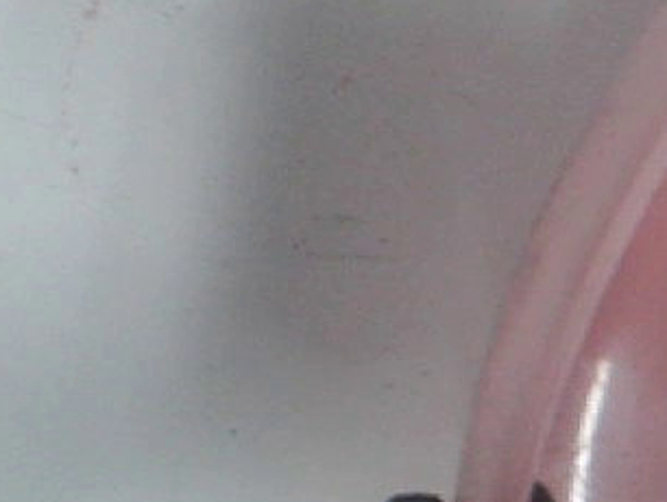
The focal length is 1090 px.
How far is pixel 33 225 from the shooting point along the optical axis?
0.160m

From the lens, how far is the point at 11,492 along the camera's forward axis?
0.545ft

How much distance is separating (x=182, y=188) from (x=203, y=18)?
0.082ft

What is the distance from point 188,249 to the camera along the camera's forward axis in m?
0.167

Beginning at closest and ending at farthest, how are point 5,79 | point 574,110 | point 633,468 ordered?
point 633,468 < point 5,79 < point 574,110

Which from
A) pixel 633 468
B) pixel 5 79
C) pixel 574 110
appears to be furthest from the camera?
pixel 574 110

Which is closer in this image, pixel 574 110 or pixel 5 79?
pixel 5 79

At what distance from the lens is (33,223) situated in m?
0.160

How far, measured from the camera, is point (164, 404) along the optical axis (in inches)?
6.73

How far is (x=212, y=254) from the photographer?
0.554 feet

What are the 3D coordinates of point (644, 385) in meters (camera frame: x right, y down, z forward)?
(0.037, 0.016, 0.128)

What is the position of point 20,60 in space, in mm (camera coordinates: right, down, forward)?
(-42, -26, 155)

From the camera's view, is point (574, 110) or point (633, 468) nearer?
point (633, 468)

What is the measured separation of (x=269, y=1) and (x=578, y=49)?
54 mm

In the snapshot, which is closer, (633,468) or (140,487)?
(633,468)

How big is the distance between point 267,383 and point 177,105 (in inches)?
1.79

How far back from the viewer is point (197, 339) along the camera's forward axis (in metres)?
0.170

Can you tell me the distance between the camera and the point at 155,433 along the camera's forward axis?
0.171 meters

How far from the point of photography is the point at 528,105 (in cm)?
18.1

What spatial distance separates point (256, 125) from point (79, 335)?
0.040 meters

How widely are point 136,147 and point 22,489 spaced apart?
53 mm

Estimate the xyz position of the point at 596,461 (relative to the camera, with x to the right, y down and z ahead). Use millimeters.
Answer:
(31, 25, 127)
